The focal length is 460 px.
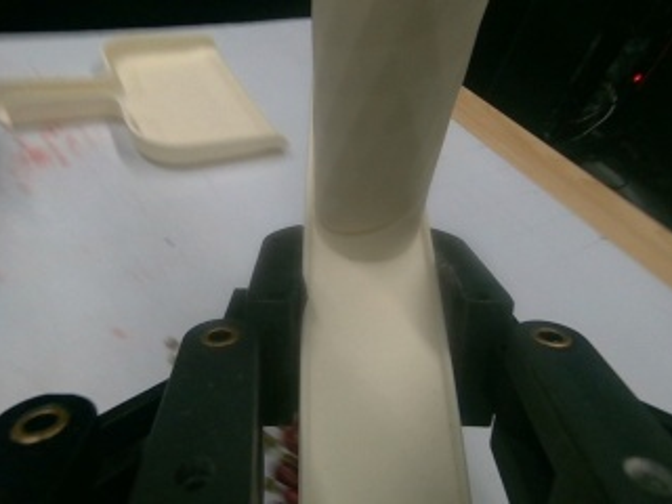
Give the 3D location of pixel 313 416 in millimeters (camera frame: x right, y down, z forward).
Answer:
(-4, 27, 75)

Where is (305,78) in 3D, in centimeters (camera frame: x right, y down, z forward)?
(-2.9, -16.2, 42.6)

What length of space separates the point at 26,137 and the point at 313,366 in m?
0.313

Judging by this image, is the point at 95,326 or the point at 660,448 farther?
the point at 95,326

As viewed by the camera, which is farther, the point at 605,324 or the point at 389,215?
the point at 605,324

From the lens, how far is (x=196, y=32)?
0.423 m

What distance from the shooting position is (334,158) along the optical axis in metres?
0.088

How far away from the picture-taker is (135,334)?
0.212m

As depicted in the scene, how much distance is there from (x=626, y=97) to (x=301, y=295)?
1.937 meters

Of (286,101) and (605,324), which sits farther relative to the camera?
(286,101)

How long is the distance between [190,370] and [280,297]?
0.069 feet

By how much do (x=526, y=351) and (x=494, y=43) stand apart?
1.569 metres

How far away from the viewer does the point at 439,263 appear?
3.72 inches

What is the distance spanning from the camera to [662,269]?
0.340 metres

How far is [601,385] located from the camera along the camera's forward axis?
62mm

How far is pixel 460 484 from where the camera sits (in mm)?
69

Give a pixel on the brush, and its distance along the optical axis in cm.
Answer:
[383,261], 9.5 cm

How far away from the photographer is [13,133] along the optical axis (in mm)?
299
